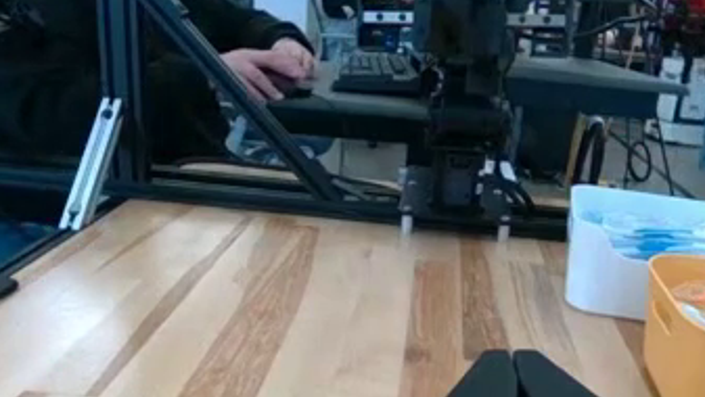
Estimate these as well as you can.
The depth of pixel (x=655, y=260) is 0.48m.
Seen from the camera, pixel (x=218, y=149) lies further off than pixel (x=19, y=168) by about 0.13m.
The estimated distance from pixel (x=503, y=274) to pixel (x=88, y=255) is 0.37m.
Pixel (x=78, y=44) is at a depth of 0.84m.
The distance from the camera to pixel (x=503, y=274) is 0.64m.
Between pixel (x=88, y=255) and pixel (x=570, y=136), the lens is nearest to pixel (x=88, y=255).
